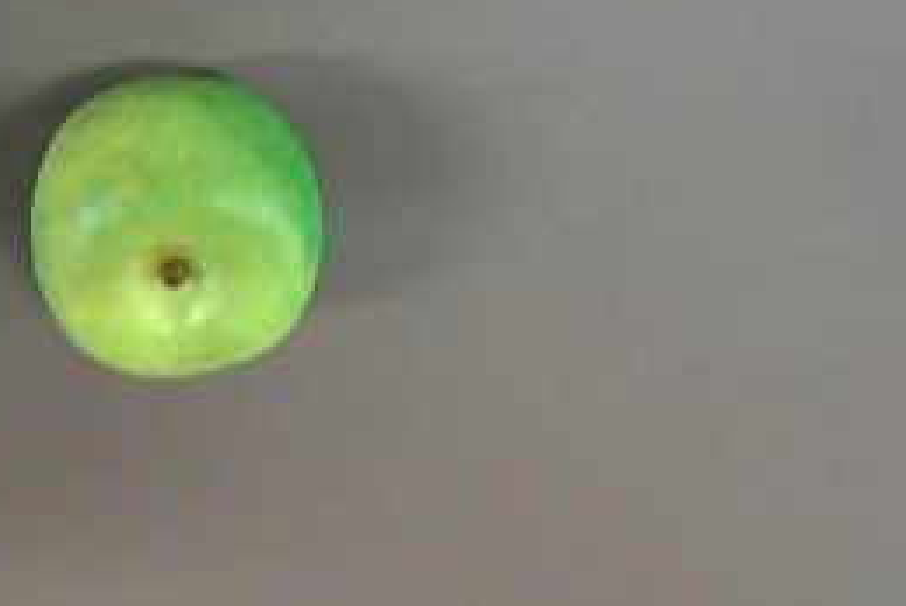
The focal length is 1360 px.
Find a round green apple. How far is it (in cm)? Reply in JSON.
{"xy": [180, 222], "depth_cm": 34.5}
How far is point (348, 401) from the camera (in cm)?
44.5
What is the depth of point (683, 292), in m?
0.430
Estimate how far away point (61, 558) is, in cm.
46.8
